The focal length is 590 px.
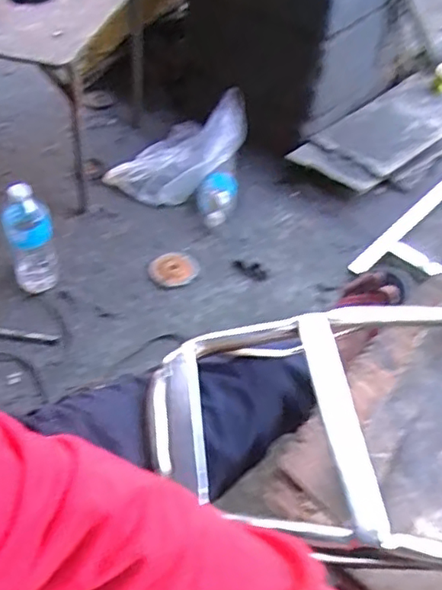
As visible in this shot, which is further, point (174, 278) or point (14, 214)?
point (174, 278)

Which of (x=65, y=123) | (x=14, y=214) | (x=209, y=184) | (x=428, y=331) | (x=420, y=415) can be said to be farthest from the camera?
(x=65, y=123)

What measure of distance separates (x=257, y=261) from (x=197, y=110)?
21.46 inches

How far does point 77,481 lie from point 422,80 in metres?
1.577

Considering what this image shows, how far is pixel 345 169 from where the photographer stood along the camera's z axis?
1.376 meters

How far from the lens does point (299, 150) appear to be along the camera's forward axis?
140.4cm

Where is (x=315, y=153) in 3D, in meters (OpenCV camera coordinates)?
(0.220, -0.332, 1.390)

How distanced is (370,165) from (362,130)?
0.112 meters

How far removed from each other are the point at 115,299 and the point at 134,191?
32.8cm

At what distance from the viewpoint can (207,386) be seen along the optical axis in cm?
57.0

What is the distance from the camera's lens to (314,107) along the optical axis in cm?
135.8

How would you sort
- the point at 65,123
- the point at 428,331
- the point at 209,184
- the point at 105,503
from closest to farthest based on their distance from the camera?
the point at 105,503 → the point at 428,331 → the point at 209,184 → the point at 65,123

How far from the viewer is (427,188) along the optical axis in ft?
4.469

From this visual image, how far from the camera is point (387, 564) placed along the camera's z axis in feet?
1.654

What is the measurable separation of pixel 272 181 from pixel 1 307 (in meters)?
0.701

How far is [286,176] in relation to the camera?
4.730ft

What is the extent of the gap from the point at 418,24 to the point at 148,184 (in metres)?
0.886

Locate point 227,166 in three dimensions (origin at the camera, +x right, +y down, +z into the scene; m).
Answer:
(0.015, -0.308, 1.410)

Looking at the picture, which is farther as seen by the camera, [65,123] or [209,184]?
[65,123]

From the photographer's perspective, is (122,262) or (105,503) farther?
(122,262)

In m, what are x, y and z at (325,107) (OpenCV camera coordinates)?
(0.244, -0.439, 1.389)

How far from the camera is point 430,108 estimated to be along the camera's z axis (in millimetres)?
1520

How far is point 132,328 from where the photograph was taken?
1.171m
